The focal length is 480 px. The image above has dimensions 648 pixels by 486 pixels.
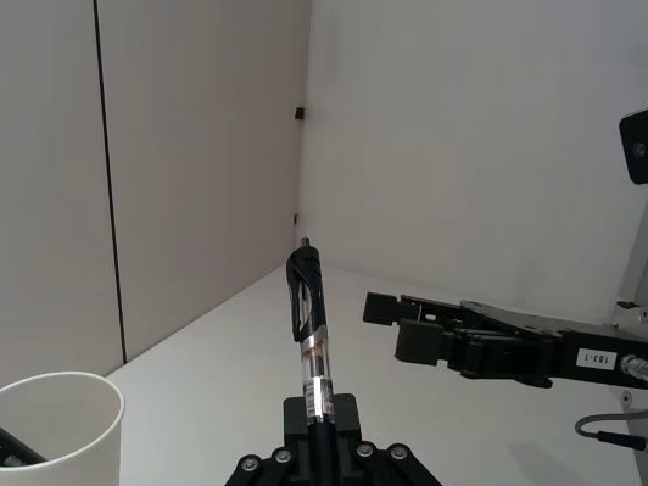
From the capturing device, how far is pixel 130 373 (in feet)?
1.66

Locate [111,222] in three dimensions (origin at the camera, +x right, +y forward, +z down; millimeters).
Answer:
(-214, 472, -21)

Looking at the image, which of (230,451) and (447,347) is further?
(230,451)

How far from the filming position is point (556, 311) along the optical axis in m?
0.75

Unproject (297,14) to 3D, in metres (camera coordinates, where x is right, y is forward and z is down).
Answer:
(-0.039, 0.703, -0.335)

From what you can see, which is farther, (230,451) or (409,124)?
(409,124)

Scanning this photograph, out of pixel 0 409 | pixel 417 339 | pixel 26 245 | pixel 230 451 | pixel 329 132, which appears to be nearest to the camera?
pixel 417 339

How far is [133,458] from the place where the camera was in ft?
1.30

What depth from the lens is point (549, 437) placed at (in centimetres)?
50.3

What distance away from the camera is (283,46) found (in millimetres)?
690

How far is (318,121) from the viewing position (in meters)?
0.78

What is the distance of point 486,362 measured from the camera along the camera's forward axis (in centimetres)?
22.4

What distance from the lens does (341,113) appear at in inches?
30.17

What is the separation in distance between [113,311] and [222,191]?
0.707 ft

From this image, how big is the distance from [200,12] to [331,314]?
42.6 cm

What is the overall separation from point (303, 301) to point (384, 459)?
0.243 ft

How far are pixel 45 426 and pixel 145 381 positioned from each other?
0.618 ft

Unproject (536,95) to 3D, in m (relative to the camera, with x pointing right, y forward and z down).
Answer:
(0.288, 0.665, -0.200)

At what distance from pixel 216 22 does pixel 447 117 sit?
0.35m

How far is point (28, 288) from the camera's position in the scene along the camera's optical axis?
395mm

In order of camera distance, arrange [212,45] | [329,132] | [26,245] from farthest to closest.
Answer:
1. [329,132]
2. [212,45]
3. [26,245]

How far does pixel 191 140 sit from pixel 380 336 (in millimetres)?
358

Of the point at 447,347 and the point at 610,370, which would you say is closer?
the point at 447,347
